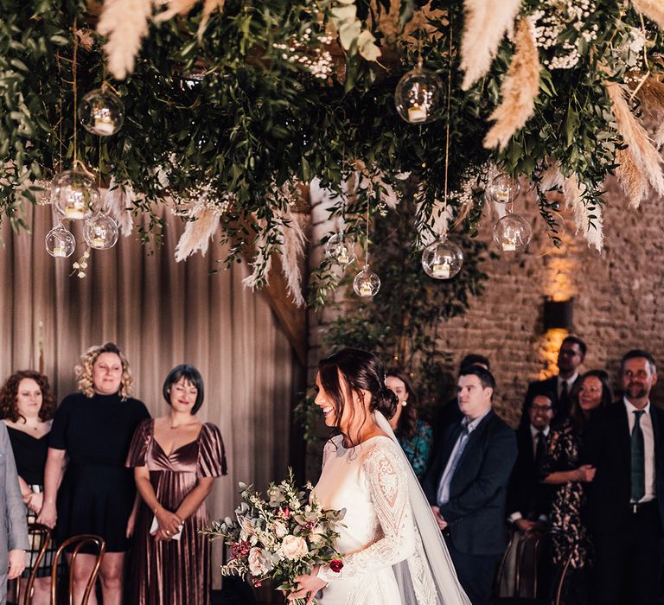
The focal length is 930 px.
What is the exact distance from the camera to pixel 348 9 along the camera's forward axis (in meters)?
2.12

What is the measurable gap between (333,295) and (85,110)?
448 centimetres

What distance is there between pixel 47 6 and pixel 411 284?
467 cm

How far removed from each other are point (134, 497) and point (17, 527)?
4.69 ft

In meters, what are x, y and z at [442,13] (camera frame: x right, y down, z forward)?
(0.39, -1.01, 3.24)

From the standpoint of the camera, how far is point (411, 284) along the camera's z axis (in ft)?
21.8

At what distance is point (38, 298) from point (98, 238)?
3553 mm

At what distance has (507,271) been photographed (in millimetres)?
7707

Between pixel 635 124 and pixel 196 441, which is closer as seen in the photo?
pixel 635 124

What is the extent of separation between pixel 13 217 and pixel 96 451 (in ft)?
9.30

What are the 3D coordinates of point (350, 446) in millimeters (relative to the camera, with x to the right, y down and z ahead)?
(66, 510, 3279)

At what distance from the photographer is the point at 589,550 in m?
5.20

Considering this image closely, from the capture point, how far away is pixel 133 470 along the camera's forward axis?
17.4ft

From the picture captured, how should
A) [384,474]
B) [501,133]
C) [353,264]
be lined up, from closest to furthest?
1. [501,133]
2. [384,474]
3. [353,264]

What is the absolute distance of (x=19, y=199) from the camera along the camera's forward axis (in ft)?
8.91

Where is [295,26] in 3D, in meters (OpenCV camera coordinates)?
(-0.09, -0.69, 2.32)

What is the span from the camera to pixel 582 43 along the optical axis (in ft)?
8.07

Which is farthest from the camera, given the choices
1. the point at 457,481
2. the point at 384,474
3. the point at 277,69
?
the point at 457,481

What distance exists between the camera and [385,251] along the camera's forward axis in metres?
6.80

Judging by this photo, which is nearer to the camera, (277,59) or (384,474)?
(277,59)

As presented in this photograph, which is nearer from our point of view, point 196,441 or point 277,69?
point 277,69

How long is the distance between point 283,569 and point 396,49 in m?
1.75

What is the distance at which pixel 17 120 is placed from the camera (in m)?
2.50
